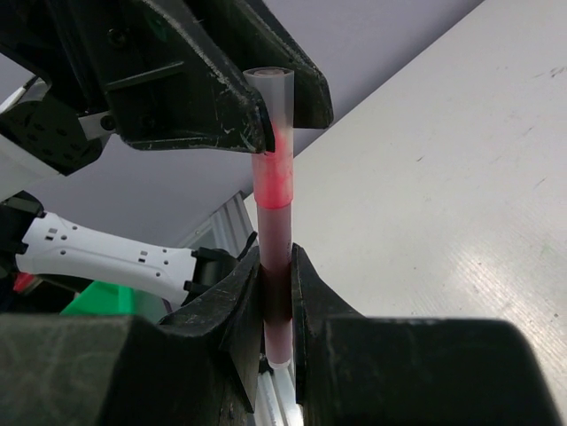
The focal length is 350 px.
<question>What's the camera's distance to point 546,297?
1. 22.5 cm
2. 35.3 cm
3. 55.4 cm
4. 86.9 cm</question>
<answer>2. 35.3 cm</answer>
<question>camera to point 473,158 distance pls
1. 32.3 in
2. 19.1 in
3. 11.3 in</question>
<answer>2. 19.1 in</answer>
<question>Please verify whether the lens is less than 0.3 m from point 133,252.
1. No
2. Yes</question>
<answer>1. No</answer>
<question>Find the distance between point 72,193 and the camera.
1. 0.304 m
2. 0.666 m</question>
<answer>2. 0.666 m</answer>
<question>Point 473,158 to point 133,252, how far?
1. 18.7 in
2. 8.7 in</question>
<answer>1. 18.7 in</answer>
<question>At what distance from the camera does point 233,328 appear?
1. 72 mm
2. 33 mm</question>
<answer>1. 72 mm</answer>
